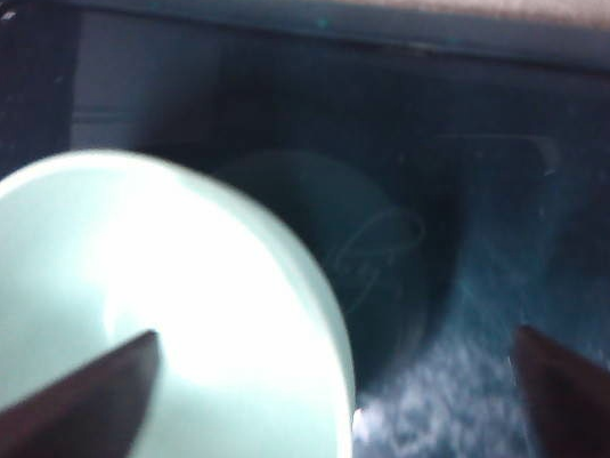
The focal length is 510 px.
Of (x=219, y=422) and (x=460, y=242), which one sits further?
(x=219, y=422)

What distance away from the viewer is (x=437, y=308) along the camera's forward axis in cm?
15.3

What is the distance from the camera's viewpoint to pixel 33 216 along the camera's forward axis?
141 millimetres

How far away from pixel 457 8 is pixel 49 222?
12.8 cm

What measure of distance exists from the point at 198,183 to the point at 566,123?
9.8 cm

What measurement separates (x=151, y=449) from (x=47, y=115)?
123 millimetres

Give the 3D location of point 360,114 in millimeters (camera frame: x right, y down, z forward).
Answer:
(17, -34, 153)

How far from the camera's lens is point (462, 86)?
0.468 ft

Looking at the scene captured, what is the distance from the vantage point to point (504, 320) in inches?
5.80

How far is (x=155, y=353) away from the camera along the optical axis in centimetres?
12.5

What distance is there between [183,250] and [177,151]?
0.033 meters

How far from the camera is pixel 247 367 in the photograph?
174 mm

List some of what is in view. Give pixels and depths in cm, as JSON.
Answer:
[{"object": "mint-green bowl", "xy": [135, 280], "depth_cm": 18.1}]

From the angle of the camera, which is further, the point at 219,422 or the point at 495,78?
the point at 219,422

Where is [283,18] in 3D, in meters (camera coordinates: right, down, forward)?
(-0.006, -0.064, 0.156)

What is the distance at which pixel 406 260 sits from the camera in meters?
0.155

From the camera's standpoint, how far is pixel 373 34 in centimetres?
14.7
